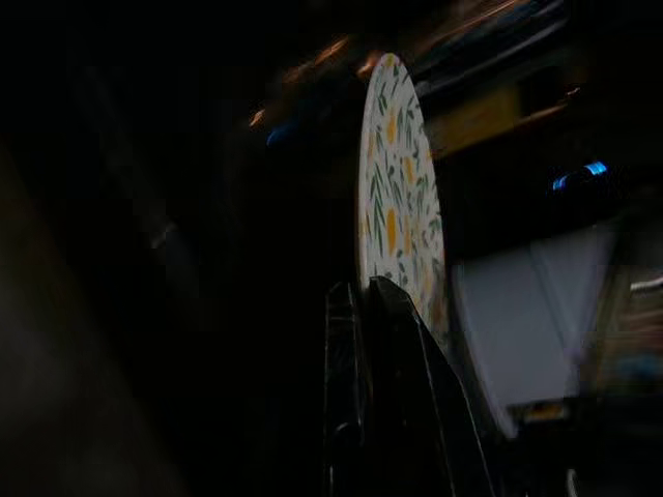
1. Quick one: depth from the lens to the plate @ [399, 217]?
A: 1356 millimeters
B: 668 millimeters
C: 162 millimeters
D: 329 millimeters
C: 162 millimeters
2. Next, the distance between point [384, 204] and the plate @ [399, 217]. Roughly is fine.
19 millimeters
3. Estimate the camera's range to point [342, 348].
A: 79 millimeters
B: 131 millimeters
A: 79 millimeters
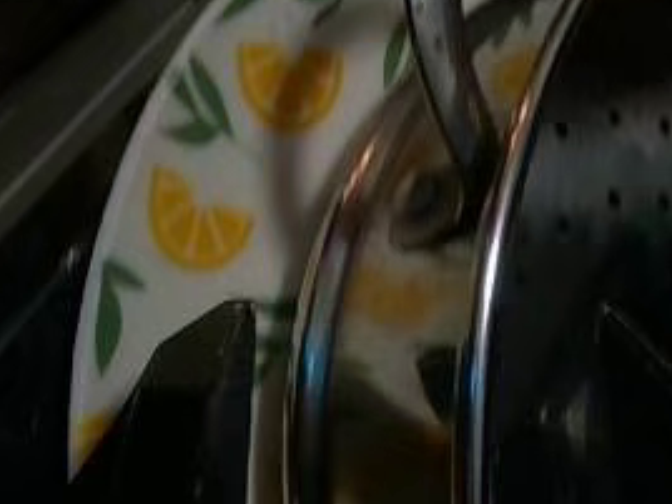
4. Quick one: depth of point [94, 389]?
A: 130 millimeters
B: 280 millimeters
A: 130 millimeters
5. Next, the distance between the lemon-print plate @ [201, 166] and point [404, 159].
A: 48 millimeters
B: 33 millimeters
B: 33 millimeters
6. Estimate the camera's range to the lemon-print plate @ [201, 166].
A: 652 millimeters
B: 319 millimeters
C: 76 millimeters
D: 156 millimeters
D: 156 millimeters
